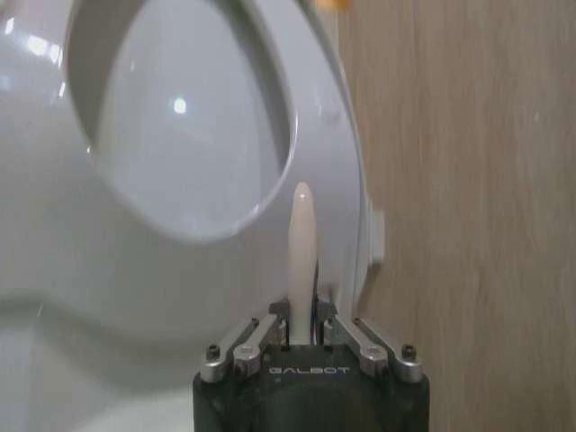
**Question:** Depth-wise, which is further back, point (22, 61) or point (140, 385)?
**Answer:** point (140, 385)

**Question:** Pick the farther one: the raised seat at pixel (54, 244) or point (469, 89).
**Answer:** point (469, 89)

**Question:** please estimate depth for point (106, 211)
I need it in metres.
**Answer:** roughly 0.225 m

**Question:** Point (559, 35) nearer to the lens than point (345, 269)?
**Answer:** no

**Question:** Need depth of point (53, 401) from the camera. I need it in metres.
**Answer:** roughly 0.228 m

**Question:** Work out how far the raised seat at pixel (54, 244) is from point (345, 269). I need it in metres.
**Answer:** roughly 0.267 m

